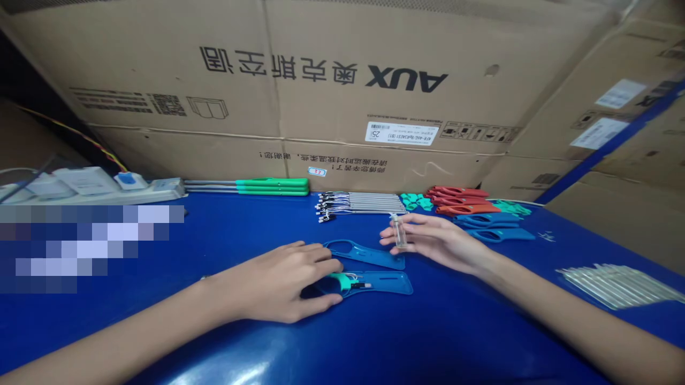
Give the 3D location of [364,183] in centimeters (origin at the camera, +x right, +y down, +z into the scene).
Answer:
(4.2, -3.1, 44.5)

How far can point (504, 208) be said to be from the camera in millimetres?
463

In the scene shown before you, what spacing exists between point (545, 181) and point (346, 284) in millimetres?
657

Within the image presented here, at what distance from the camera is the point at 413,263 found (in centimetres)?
26.9

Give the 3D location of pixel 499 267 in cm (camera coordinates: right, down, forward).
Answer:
(17.3, 11.3, 19.7)

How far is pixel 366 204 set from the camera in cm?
40.9

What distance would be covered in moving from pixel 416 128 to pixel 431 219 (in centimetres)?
24.3

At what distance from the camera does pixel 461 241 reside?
19.9 cm

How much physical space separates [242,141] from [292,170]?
124mm

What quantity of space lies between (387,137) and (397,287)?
0.343m

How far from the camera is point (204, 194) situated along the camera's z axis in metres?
0.392

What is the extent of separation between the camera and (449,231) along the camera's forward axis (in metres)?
0.206

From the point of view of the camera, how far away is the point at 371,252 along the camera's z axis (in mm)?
281

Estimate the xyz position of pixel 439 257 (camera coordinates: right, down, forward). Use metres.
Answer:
(0.127, 0.119, 0.237)

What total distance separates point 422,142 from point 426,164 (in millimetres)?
74

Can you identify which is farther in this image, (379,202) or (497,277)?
(379,202)

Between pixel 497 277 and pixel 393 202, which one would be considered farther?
pixel 393 202

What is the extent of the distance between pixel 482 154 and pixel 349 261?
41.9 cm

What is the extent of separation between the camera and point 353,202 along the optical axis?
408 millimetres

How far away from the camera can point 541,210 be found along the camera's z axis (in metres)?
0.492
